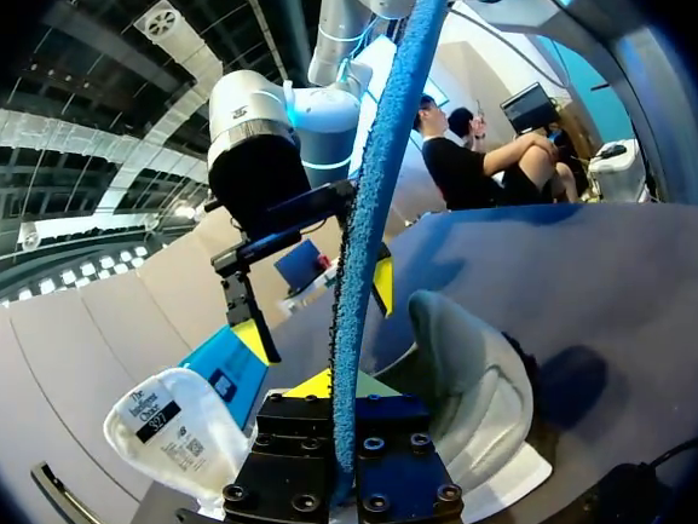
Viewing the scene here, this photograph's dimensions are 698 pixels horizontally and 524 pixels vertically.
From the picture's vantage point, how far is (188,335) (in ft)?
6.57

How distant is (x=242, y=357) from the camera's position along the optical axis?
491mm

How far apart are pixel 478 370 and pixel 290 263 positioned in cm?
166.0

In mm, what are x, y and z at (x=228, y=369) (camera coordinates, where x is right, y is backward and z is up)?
(-230, -418, -204)

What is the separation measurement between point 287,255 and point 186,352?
143.1 centimetres

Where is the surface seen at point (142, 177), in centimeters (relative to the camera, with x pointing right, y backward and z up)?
(-514.9, -459.6, 219.5)

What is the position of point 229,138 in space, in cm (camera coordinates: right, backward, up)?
(-7.7, -13.9, 8.1)

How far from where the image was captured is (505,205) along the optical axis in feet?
3.15

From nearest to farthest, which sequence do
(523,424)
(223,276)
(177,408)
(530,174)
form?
(523,424) → (177,408) → (223,276) → (530,174)

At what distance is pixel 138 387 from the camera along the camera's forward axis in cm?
9.6

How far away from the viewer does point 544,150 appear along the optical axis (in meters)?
0.72

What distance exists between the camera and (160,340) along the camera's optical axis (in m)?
1.77

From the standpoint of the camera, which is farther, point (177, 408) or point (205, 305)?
point (205, 305)

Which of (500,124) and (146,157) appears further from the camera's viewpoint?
(146,157)

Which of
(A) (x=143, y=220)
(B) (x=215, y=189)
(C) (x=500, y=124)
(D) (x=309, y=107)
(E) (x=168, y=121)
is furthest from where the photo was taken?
(A) (x=143, y=220)

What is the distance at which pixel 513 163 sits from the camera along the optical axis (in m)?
0.84

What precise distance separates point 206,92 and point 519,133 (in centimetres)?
526.0

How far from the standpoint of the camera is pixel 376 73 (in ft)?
4.36

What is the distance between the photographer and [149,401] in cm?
9.8

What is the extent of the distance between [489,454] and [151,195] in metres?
7.73

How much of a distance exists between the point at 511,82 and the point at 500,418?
3065 millimetres

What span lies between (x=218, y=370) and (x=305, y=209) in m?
0.37

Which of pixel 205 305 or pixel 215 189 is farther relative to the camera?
pixel 205 305
